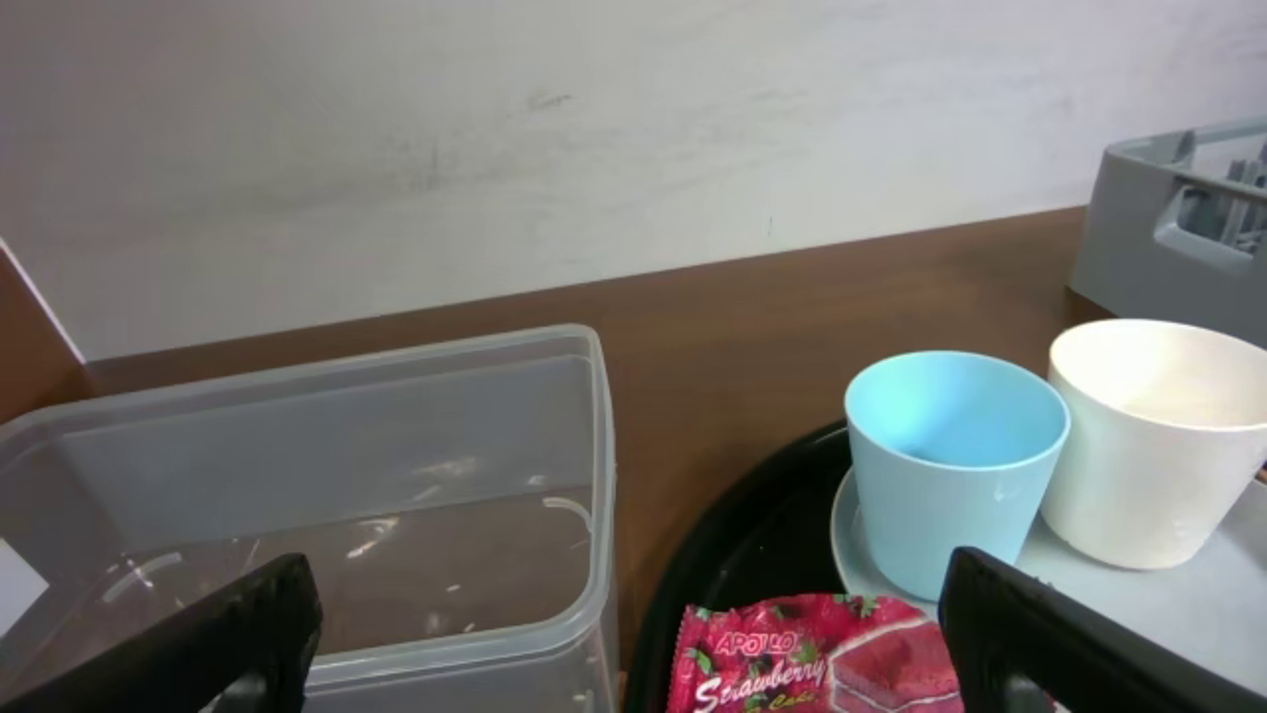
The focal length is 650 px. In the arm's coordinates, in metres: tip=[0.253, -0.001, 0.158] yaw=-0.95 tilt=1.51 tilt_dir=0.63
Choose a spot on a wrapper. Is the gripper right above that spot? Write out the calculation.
Wrapper: pixel (812, 664)
Going straight down, the gripper lands: below the picture
Gap right in the picture ≈ 0.045 m
Gap up in the picture ≈ 0.081 m
Picture right, in the arm's axes = (cos(yaw), sin(yaw)) = (cos(-0.95), sin(-0.95)) = (0.582, -0.813)
Picture up, in the arm's axes = (-sin(yaw), cos(yaw)) = (0.813, 0.582)
Move = gap right × picture right + gap up × picture up = 0.045 × (0.582, -0.813) + 0.081 × (0.813, 0.582) = (0.092, 0.011) m
New position = tip + move = (0.253, -0.001) + (0.092, 0.011) = (0.345, 0.010) m
Length of the move = √(0.092² + 0.011²) = 0.093 m
Lined up (within 0.02 m)? 0.093 ≥ 0.02, so no
